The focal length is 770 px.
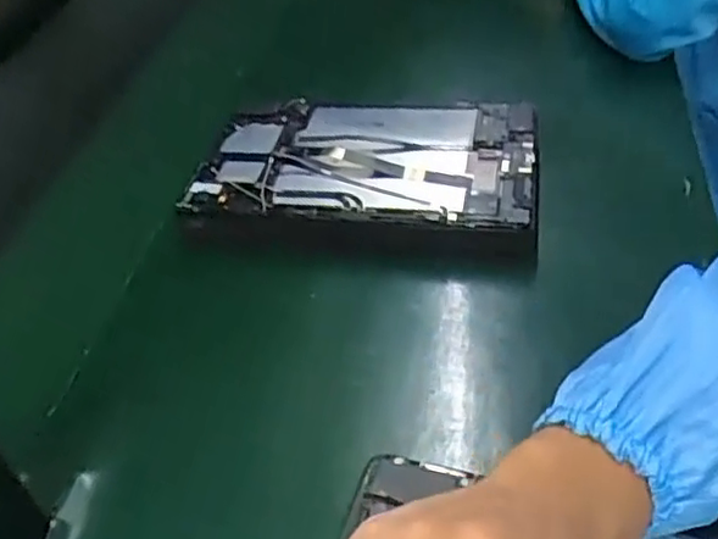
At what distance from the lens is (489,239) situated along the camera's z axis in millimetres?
488

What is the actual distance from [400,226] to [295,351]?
108 millimetres

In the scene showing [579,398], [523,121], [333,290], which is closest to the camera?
[579,398]

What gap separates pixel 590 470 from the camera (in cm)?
28.3

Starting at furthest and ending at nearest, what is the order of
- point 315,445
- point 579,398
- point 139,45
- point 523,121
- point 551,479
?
point 139,45
point 523,121
point 315,445
point 579,398
point 551,479

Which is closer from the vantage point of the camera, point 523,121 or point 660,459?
point 660,459

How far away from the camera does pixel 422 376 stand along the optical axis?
0.43 meters

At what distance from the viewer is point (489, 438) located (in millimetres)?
401

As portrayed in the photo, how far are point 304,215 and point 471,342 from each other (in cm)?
14.6

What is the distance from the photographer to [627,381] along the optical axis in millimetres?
307

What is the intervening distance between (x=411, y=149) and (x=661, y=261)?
0.21m

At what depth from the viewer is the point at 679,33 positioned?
632 mm

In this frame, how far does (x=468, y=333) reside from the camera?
1.494 feet

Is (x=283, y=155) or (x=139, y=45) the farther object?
(x=139, y=45)

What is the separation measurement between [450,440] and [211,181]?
0.862ft

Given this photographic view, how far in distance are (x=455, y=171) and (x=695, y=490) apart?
0.30 m

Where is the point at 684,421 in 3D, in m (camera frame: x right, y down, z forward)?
(0.124, 0.058, 0.288)

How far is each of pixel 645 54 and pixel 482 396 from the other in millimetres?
396

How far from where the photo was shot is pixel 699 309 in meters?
0.33

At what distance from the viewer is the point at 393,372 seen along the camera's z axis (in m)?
0.43

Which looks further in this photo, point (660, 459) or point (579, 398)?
point (579, 398)

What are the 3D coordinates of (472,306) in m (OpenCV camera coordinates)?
(0.070, 0.023, 0.469)

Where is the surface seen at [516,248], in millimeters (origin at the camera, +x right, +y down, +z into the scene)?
(100, -14, 484)
